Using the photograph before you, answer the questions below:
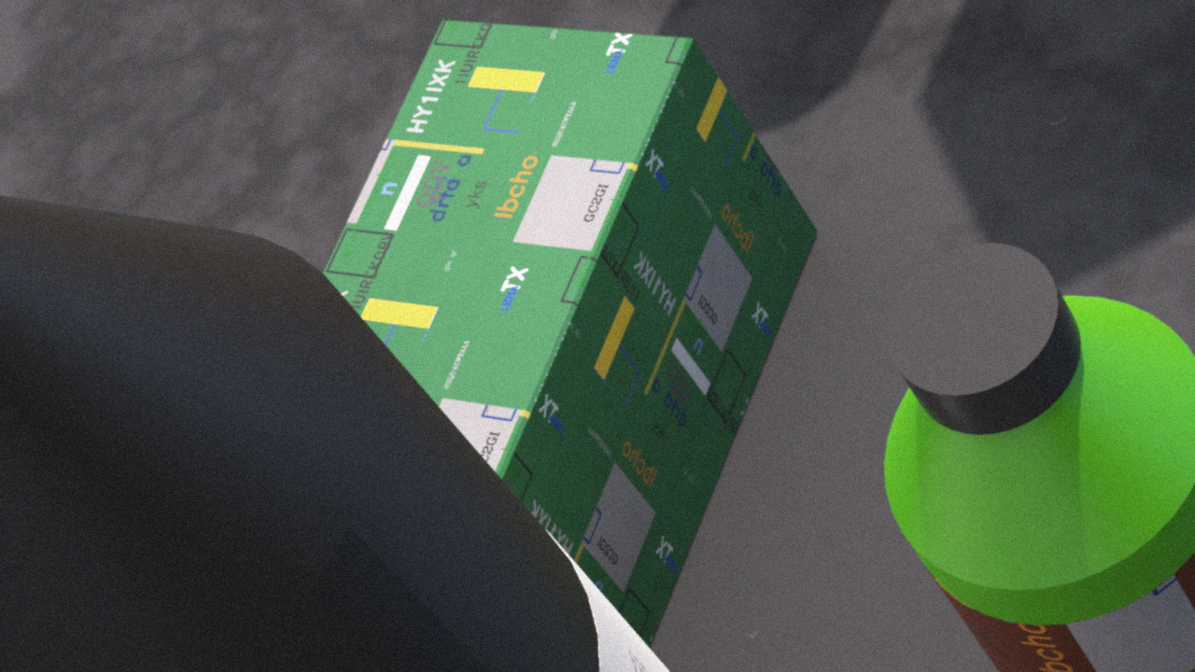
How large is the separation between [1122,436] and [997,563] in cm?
3.1

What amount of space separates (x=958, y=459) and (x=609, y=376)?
133mm

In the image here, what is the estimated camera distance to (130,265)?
438mm

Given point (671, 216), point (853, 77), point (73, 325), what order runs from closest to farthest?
1. point (73, 325)
2. point (671, 216)
3. point (853, 77)

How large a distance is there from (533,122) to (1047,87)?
0.125m

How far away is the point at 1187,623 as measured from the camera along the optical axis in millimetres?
576

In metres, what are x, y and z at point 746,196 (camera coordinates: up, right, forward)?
(0.031, 0.033, 0.713)

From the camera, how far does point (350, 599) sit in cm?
44.6

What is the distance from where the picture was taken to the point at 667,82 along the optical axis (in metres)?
0.682

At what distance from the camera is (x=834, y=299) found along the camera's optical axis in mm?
730

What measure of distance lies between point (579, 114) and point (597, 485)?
0.079 m

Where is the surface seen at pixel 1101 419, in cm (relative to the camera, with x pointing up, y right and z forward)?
(-1.4, 8.5, 55.0)

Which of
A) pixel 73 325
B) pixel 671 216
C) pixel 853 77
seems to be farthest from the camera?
pixel 853 77

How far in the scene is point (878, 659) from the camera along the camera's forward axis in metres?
0.675

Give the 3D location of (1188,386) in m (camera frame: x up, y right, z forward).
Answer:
(-0.009, 0.102, 0.564)

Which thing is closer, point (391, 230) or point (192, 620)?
point (192, 620)

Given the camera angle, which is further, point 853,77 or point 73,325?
point 853,77

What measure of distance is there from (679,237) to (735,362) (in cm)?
4.0

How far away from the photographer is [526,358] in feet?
2.156

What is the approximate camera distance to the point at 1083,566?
0.556 meters

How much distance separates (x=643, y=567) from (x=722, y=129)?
0.313 feet

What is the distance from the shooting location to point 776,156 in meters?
0.760

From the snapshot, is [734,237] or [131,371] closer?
[131,371]
